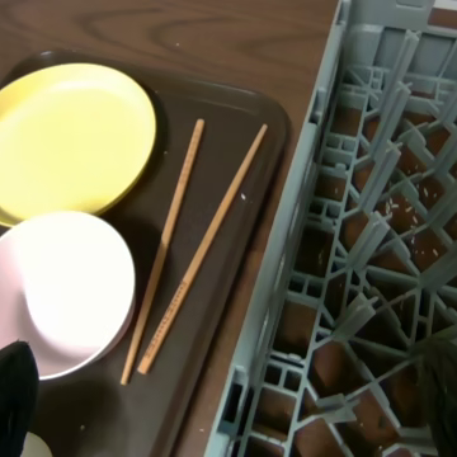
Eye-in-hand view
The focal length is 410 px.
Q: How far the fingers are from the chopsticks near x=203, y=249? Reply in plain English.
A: The chopsticks near x=203, y=249 is 24.1 centimetres away.
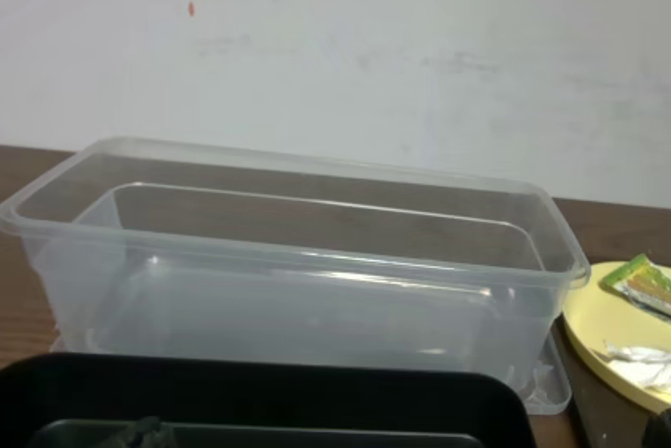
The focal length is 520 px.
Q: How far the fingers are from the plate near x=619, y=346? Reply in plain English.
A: The plate near x=619, y=346 is 34.0 centimetres away.
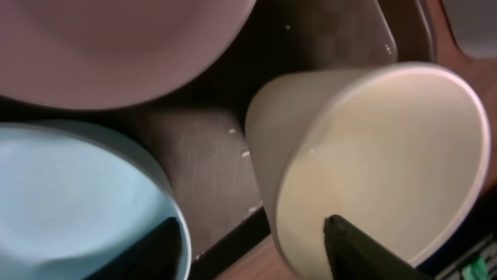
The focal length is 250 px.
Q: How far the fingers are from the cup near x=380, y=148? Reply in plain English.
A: The cup near x=380, y=148 is 6.8 centimetres away.
